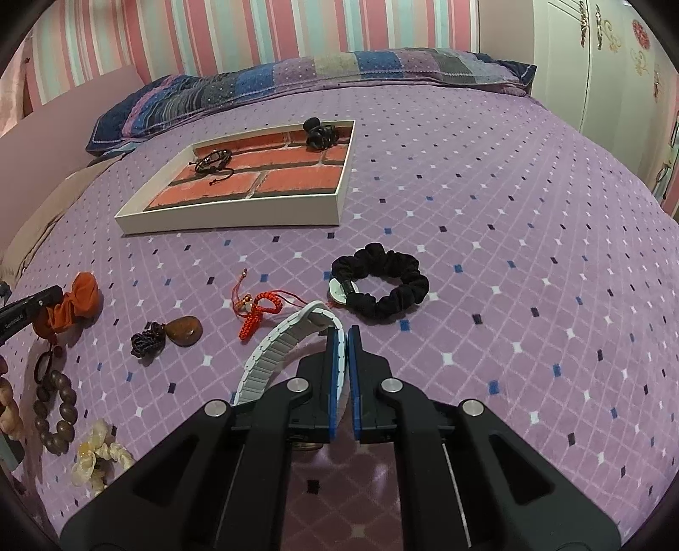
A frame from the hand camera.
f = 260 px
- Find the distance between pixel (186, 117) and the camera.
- 83.1 cm.
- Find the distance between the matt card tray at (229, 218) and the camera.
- 25.4 cm.
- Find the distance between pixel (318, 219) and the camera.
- 24.3 cm.
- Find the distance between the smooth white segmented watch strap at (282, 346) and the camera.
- 13.1 cm.
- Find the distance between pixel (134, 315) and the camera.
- 19.2 cm.
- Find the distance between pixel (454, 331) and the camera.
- 15.8 cm.
